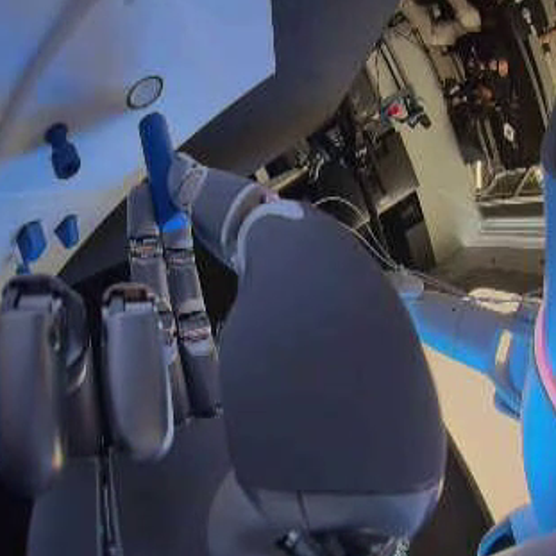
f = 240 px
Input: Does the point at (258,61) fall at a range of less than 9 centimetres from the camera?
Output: No.
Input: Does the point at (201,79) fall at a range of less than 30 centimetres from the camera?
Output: Yes.
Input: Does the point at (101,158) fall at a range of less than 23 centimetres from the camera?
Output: Yes.
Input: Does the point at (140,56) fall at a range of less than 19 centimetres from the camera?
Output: Yes.
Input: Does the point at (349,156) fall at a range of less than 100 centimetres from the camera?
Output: Yes.
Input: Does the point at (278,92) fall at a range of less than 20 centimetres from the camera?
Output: No.
